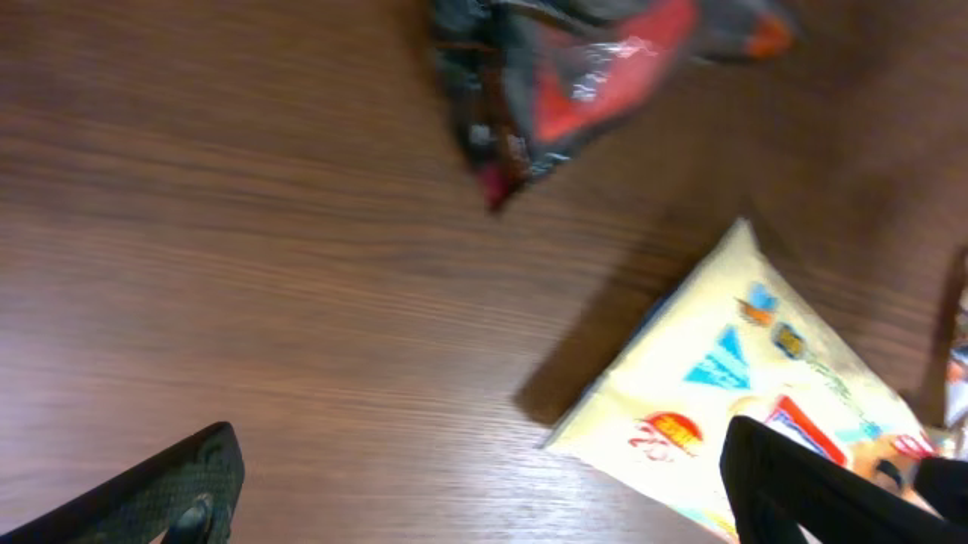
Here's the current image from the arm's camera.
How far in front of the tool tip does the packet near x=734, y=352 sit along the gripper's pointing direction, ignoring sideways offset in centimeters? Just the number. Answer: 10.7
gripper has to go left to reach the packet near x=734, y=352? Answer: Nope
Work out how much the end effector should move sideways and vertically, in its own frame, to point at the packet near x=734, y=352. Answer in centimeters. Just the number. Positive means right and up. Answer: [11.0, -5.4]
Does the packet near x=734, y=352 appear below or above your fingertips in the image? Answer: Above
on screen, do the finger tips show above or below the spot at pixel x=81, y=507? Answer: Above
